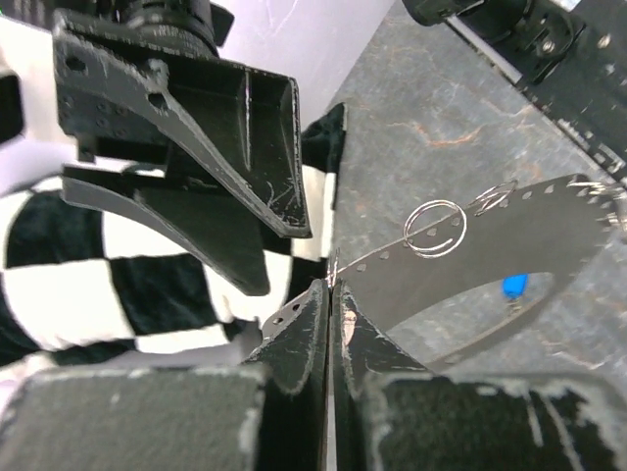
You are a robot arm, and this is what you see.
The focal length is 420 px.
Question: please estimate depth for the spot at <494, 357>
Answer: 40.9 centimetres

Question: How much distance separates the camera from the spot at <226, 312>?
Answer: 68.0 centimetres

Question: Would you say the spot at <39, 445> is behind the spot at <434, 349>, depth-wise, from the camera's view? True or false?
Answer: false

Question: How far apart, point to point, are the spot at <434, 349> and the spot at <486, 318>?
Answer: 7.7 centimetres

